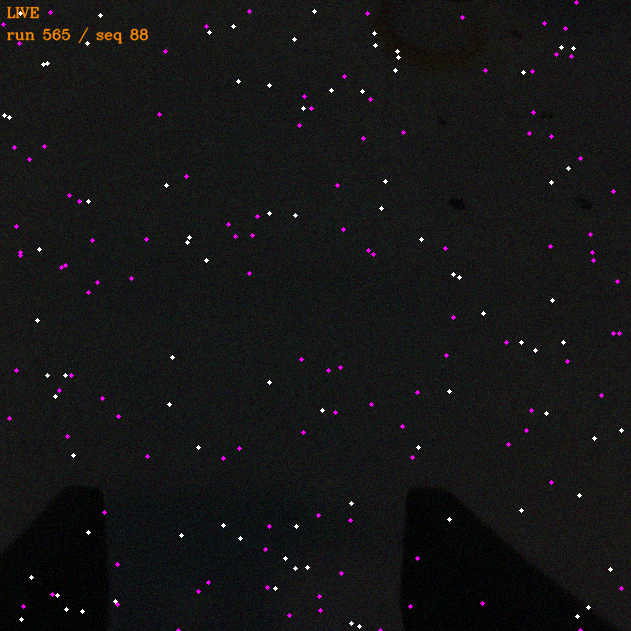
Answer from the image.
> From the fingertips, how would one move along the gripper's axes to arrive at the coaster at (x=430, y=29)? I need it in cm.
Right by 10.7 centimeters, up by 4.8 centimeters and forward by 38.8 centimeters.
